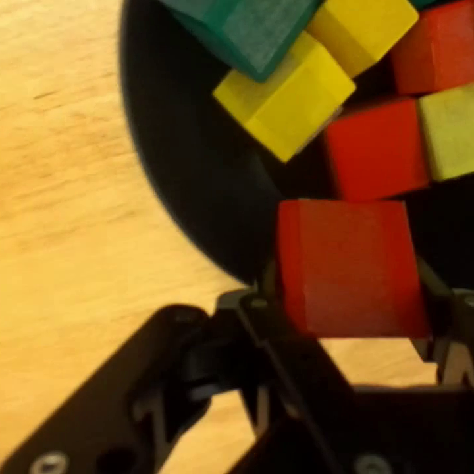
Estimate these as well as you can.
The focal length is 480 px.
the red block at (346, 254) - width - 4.2 cm.
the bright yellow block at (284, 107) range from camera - 18.3 cm.
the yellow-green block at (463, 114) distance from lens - 18.3 cm.
